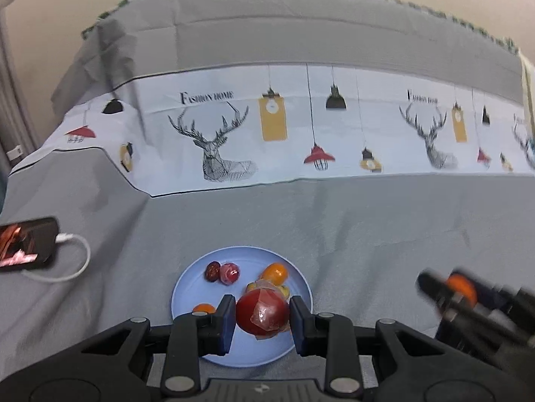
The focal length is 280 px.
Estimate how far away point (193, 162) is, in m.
0.643
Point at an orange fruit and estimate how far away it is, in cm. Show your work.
Position in the image: (276, 272)
Edges: (265, 269), (287, 278)
Size in pixels = √((287 − 265)² + (278 − 269)²) = 24 px
Physical size ≈ 3.6 cm
Depth = focal length × physical size / size in pixels = 280 × 3.6 / 24 = 42.0 cm
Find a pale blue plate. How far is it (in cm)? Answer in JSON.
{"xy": [192, 291], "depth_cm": 42.0}
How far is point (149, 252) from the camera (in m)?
0.471
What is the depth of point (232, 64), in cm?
59.5
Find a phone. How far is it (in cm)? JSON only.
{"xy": [22, 244], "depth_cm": 25.7}
